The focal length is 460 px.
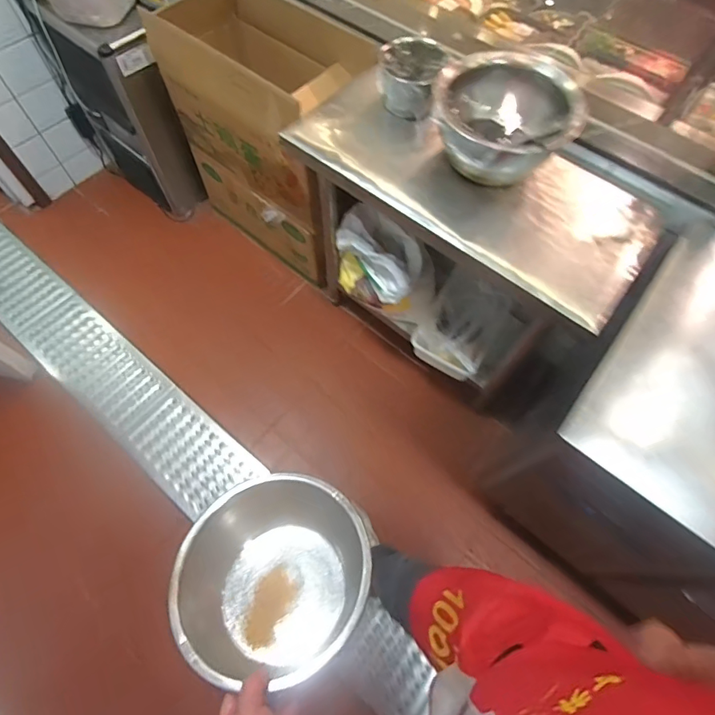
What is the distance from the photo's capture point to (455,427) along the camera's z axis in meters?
1.504

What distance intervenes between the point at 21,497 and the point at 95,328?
57.0cm

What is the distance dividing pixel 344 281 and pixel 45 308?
3.719 ft

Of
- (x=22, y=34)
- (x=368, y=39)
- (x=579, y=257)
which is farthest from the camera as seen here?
(x=22, y=34)

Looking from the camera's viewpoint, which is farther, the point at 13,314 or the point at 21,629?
the point at 13,314

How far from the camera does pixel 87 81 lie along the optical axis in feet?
4.739

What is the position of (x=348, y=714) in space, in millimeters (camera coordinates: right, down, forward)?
(-22, 916, 1278)

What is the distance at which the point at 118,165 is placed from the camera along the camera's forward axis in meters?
1.929

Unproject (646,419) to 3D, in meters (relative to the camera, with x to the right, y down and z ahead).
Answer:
(0.485, 0.100, 0.775)

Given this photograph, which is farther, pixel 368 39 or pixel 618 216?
pixel 368 39

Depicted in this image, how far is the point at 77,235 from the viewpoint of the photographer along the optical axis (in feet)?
6.014

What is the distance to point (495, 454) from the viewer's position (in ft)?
4.876

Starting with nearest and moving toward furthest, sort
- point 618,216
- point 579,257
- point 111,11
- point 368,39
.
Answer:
1. point 579,257
2. point 618,216
3. point 368,39
4. point 111,11

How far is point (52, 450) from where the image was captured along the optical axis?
159.1 centimetres

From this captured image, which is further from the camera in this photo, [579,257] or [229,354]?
[229,354]

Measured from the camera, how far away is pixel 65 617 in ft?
4.335

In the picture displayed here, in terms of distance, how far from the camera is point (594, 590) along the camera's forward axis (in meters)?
1.292

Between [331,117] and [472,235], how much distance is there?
46.5 centimetres

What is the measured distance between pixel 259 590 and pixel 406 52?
115.4 cm

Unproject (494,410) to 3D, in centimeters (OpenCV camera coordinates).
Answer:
(44.0, 16.3, 148.0)

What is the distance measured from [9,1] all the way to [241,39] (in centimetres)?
74.7

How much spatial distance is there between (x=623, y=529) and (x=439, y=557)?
2.061 ft

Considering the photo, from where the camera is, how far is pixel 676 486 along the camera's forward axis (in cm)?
73.1
